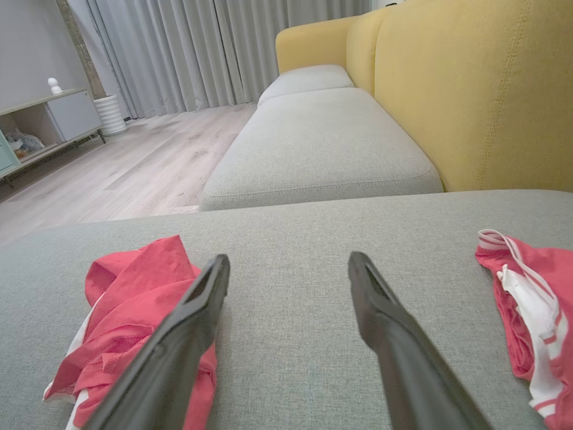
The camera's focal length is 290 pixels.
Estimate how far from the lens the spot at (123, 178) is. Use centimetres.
191.0 centimetres

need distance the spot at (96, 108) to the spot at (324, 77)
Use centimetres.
234.9 centimetres

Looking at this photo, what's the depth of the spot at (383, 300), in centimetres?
8.4 centimetres

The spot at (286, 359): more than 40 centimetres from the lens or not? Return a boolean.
false

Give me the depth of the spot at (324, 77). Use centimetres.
196.1 centimetres

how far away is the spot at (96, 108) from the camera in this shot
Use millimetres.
2960 millimetres

